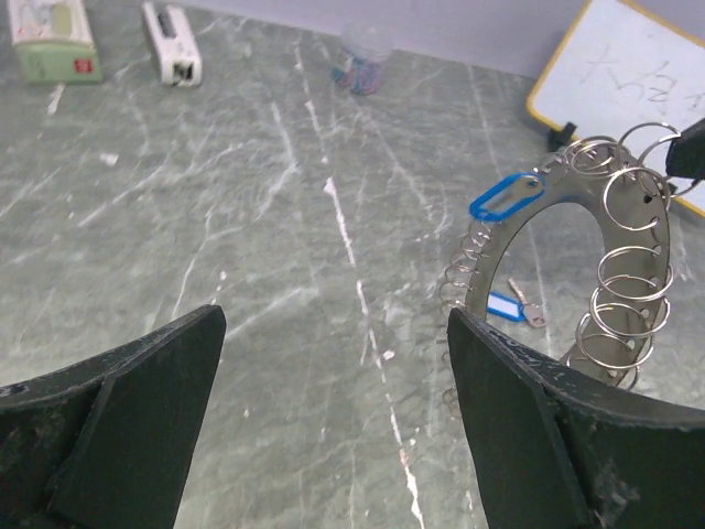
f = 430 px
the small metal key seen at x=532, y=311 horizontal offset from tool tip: Right 15 centimeters.
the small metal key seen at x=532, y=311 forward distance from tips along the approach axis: 13 centimeters.
